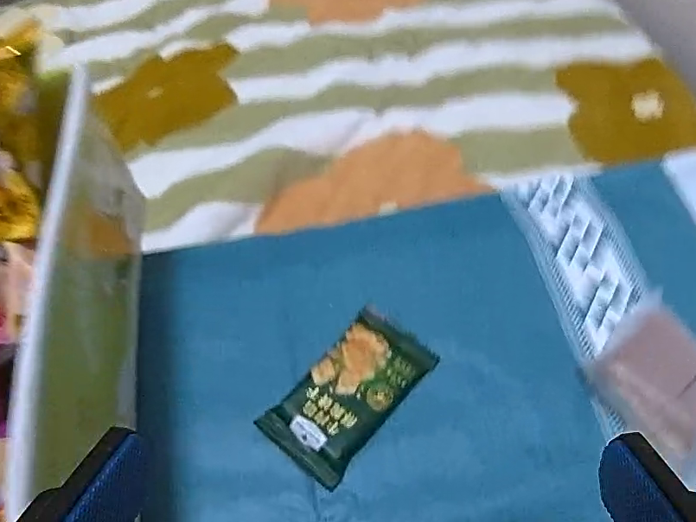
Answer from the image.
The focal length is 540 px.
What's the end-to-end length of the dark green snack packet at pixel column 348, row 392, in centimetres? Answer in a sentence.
The true length of the dark green snack packet at pixel column 348, row 392, not its pixel size, is 9.1 centimetres.
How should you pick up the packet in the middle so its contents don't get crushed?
Gently, with a light grip
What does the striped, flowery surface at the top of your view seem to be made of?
It seems to be made of soft printed fabric.
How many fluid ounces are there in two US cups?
16 fluid ounces
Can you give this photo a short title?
Snack Packet on Blue Cloth
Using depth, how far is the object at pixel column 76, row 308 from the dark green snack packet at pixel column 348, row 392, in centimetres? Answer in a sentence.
The estimated distance from the dark green snack packet at pixel column 348, row 392 to the object at pixel column 76, row 308 is 13.8 centimetres.
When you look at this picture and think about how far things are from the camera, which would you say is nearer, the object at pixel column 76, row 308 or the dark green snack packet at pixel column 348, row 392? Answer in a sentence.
Measured from the camera, the closer of the object at pixel column 76, row 308 and the dark green snack packet at pixel column 348, row 392 is the object at pixel column 76, row 308.
